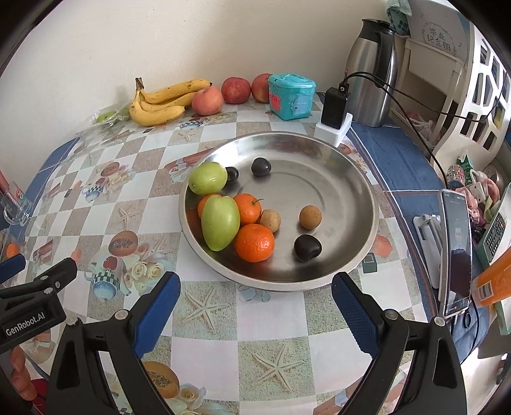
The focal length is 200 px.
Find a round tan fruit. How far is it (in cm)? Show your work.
Pixel: (270, 218)
Opposite edges: (262, 213), (279, 225)
Size in pixels = √((279 - 262)² + (225 - 213)²) = 21 px
Actual size ≈ 2.3 cm
Depth = focal length × actual size / size in pixels = 200 × 2.3 / 21 = 21.9 cm
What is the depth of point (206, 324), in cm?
16.4
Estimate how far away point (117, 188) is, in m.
0.28
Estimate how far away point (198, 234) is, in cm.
19.3
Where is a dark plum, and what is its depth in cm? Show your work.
Pixel: (261, 166)
Opposite edges: (251, 166), (271, 166)
Size in pixels = 271 - 251 = 20 px
Actual size ≈ 2.7 cm
Depth = focal length × actual size / size in pixels = 200 × 2.7 / 20 = 27.0 cm
